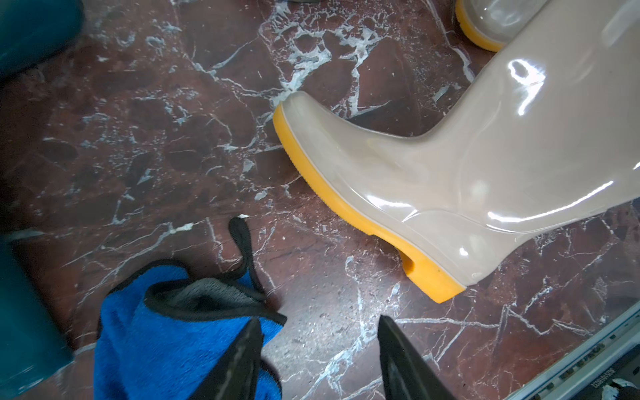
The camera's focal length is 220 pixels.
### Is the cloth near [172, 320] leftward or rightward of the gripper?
left

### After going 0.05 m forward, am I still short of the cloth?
no

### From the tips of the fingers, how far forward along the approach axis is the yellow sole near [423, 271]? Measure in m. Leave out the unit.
0.070

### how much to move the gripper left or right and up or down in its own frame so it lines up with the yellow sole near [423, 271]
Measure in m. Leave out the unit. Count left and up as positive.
[-0.082, -0.038]

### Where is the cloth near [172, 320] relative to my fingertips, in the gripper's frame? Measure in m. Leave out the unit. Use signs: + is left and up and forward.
[0.101, -0.051, 0.040]

